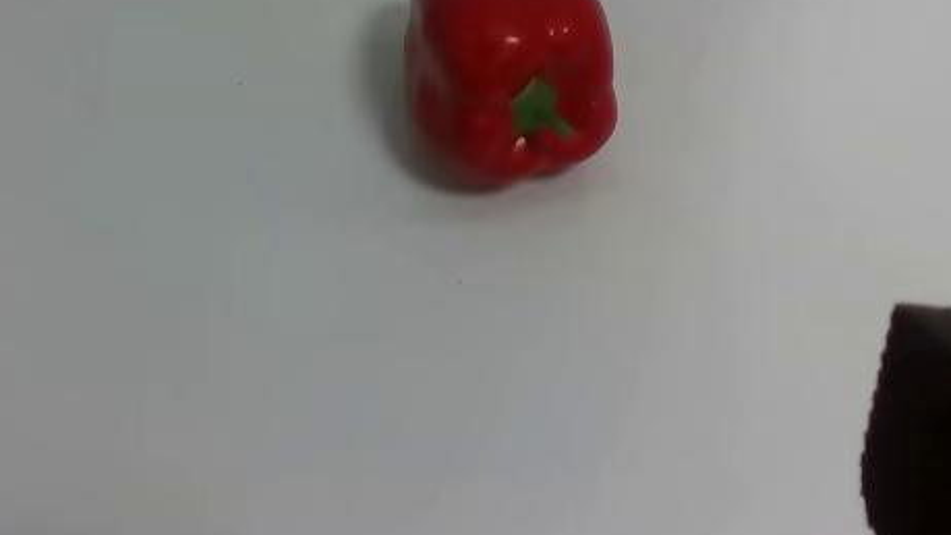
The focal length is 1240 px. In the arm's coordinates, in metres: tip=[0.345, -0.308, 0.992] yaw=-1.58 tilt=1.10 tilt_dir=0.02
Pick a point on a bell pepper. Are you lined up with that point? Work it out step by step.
Bell pepper: at (510, 52)
Spot straight below the gripper: below the image
Error right in the image ≈ 0.028 m
Error up in the image ≈ 0.227 m
Image right, in the arm's axes = (cos(yaw), sin(yaw)) = (cos(-1.58), sin(-1.58)) = (-0.009, -1.000)
Image up, in the arm's axes = (-sin(yaw), cos(yaw)) = (1.000, -0.009)
Move = error right · image right + error up · image up = 0.028 · (-0.009, -1.000) + 0.227 · (1.000, -0.009) = (0.227, -0.030) m
New position = tip + move = (0.345, -0.308) + (0.227, -0.030) = (0.572, -0.338) m
Length of the move = √(0.227² + (-0.030)²) = 0.229 m
Lined up (within 0.02 m)? 0.229 ≥ 0.02, so no
